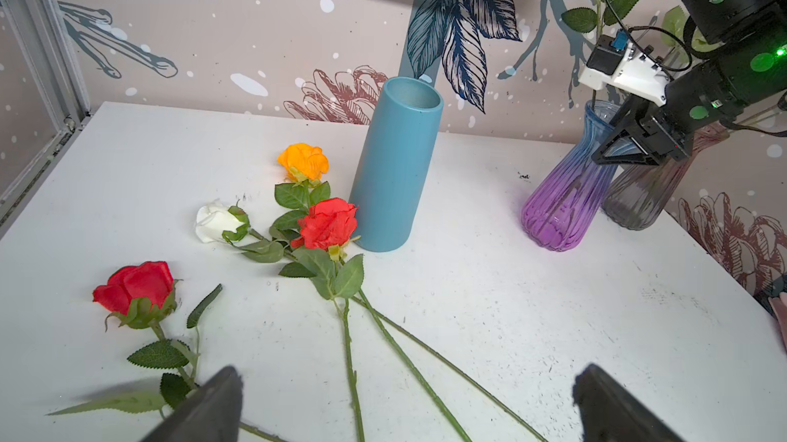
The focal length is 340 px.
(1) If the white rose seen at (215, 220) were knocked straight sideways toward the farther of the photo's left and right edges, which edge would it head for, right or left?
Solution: right
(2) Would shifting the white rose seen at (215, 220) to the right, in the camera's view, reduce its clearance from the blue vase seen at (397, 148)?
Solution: yes
